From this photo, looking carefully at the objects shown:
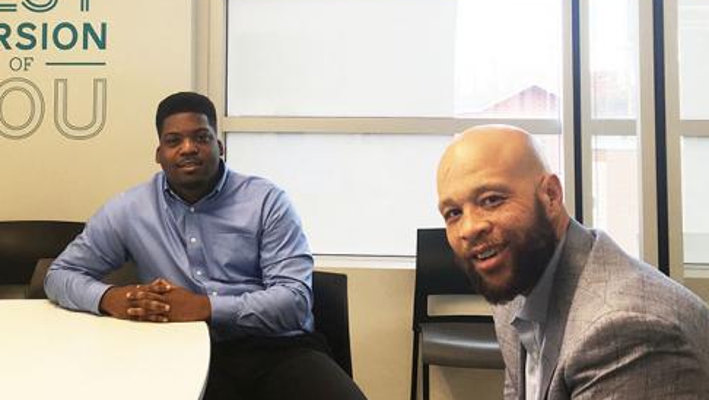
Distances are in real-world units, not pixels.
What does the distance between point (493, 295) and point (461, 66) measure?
91.3 inches

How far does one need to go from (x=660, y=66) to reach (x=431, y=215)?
4.46 feet

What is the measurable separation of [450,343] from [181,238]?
3.85ft

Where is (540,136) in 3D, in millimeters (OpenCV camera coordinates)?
(907, -319, 3298)

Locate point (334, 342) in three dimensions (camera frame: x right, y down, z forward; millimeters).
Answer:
(-69, 455, 2108)

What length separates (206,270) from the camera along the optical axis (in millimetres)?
2165

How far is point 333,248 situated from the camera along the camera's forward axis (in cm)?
335

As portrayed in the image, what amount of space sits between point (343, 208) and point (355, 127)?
42 cm

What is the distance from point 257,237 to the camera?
7.23ft

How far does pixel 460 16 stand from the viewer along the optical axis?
10.8 ft

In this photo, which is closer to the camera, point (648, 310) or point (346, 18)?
point (648, 310)

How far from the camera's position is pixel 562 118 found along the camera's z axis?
324 cm

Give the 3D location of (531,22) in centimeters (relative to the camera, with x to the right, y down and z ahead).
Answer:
(88, -89, 330)

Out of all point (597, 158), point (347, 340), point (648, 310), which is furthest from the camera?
point (597, 158)

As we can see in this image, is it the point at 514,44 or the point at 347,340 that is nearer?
the point at 347,340

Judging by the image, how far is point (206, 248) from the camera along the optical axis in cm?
218

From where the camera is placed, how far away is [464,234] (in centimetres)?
112

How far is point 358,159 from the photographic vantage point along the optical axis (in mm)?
3332

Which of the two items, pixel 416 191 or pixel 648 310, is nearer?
pixel 648 310

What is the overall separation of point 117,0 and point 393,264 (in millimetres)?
1877

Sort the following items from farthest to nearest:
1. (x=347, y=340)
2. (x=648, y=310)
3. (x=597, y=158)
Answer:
(x=597, y=158), (x=347, y=340), (x=648, y=310)

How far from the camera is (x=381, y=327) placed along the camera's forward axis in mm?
3157

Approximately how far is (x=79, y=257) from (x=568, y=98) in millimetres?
2304
